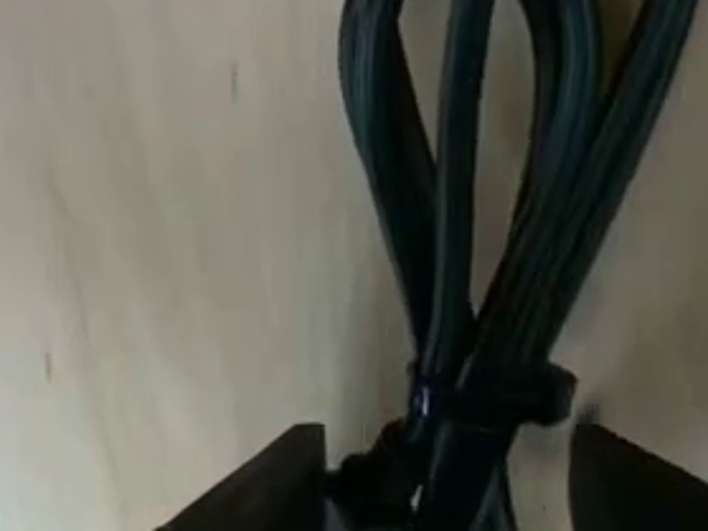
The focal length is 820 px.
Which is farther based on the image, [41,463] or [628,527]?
[41,463]

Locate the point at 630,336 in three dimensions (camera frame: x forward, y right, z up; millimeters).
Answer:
(94, 32, -8)

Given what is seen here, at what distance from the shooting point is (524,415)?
0.093 m

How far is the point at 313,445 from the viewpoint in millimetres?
97

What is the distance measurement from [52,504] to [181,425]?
0.034 metres

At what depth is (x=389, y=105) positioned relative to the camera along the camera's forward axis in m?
0.087

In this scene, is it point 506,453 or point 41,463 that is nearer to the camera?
point 506,453

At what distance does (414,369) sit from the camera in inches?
3.78

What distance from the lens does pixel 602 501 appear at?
8.9cm

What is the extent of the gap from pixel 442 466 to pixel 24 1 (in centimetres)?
7.5

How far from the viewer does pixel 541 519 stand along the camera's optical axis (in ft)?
0.356

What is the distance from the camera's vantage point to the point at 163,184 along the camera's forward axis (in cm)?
10.5

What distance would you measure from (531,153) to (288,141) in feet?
0.094

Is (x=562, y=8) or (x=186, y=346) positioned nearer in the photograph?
(x=562, y=8)

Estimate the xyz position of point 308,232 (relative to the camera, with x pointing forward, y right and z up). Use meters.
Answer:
(0.101, -0.006, 0.004)

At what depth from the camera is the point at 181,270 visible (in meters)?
0.109

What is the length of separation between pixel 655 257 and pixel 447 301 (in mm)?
23

